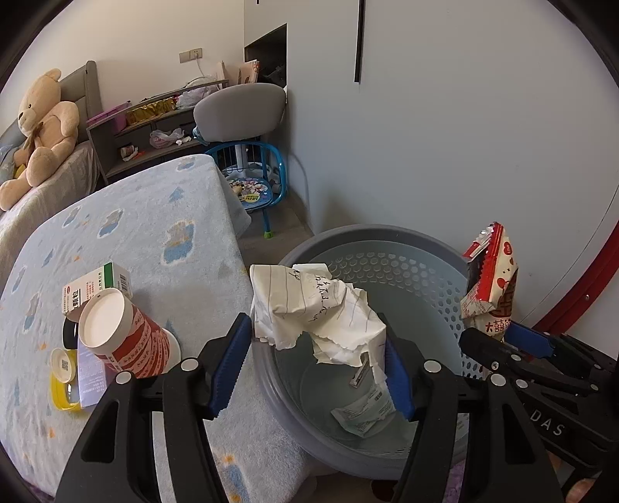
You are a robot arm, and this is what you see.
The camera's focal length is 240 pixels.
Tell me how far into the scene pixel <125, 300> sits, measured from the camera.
13.2 cm

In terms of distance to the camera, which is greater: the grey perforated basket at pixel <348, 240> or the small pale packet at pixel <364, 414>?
the small pale packet

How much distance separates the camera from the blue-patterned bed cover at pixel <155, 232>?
30.2 cm

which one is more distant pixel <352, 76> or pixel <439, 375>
pixel <352, 76>

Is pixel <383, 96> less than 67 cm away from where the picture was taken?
yes

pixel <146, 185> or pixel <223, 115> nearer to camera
pixel <146, 185>

